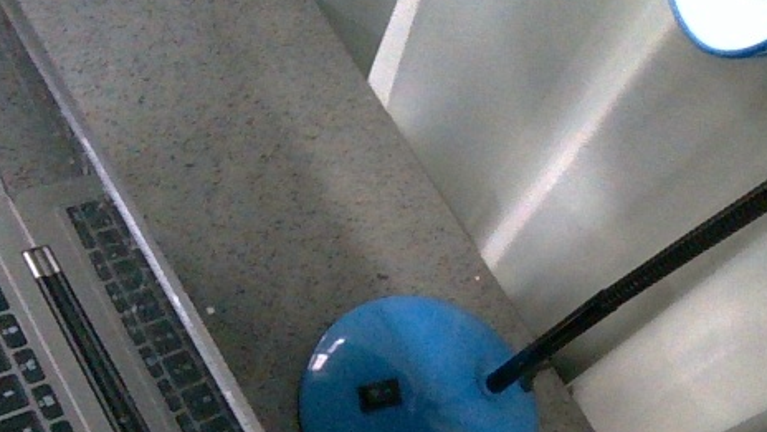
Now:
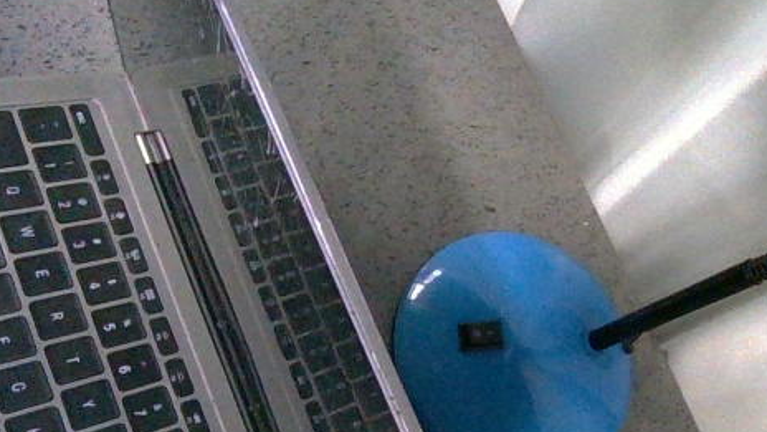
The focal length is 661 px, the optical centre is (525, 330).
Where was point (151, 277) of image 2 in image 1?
[48, 384]
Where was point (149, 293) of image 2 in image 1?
[48, 400]
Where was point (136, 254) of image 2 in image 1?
[31, 364]
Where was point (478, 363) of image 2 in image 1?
[383, 421]
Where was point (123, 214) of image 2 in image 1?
[15, 328]
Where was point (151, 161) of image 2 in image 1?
[40, 275]
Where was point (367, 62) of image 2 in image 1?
[250, 157]
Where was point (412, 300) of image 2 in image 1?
[315, 370]
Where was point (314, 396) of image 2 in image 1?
out of view
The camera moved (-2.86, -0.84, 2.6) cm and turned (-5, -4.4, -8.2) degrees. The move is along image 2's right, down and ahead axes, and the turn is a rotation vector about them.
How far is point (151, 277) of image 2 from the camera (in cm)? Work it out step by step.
Match in image 1: (48, 384)
Lens distortion: small
Without the rotation = (48, 384) rotated by (5, 4.4, 8.2) degrees = (122, 263)
Parallax in x = 122 - 151 = -29 px
Pixels from centre = 122 - 525 = -403 px
Depth = (focal length * move right - pixels from centre * move ahead) / parallax = (661 * (-2.86) - (-403) * 2.6) / (-29) = (-1890.46 - (-1047.8)) / (-29) = -842.66 / (-29) = 29.1 cm
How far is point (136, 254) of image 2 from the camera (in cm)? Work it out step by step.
Match in image 1: (31, 364)
Lens distortion: small
Without the rotation = (31, 364) rotated by (5, 4.4, 8.2) degrees = (108, 242)
Parallax in x = 108 - 136 = -28 px
Pixels from centre = 108 - 525 = -417 px
Depth = (focal length * move right - pixels from centre * move ahead) / parallax = (661 * (-2.86) - (-417) * 2.6) / (-28) = (-1890.46 - (-1084.2)) / (-28) = -806.26 / (-28) = 28.8 cm
